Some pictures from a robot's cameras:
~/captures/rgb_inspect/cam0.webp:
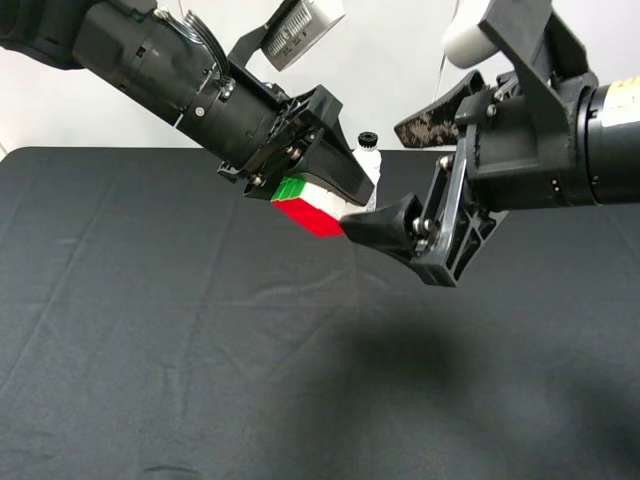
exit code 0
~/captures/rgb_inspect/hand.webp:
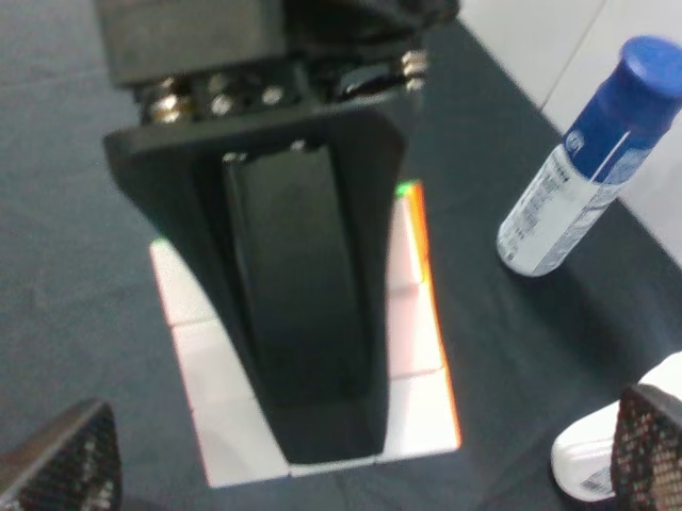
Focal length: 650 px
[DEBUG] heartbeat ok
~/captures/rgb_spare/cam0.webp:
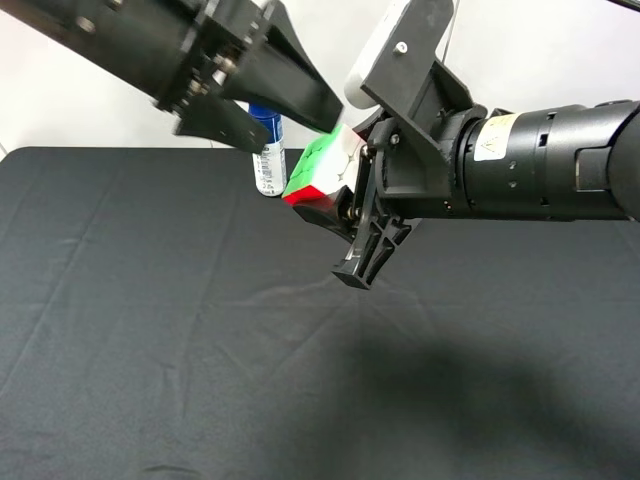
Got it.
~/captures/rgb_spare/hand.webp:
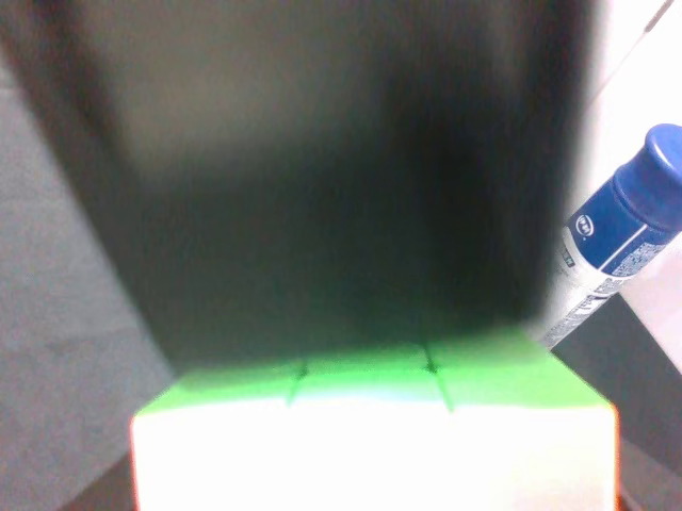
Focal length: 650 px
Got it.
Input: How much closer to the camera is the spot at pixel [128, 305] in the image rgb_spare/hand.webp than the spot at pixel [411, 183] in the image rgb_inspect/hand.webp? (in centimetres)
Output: 12.7
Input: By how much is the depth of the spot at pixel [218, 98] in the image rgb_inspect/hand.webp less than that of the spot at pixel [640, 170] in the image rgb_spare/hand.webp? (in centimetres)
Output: 19.8
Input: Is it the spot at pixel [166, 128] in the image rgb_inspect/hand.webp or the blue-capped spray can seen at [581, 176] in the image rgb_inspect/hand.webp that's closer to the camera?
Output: spot at pixel [166, 128] in the image rgb_inspect/hand.webp
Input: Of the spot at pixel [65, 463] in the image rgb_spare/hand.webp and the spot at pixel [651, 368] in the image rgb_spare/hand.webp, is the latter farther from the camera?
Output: Yes
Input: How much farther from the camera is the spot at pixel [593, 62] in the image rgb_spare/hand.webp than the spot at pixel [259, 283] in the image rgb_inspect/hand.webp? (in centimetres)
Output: 32.8
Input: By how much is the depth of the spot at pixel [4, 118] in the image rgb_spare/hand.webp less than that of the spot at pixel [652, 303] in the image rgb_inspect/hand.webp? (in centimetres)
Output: 6.3
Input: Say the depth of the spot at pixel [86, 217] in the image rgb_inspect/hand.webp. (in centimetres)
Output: 41.8
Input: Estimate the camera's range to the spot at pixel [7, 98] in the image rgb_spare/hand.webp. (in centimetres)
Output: 41.9
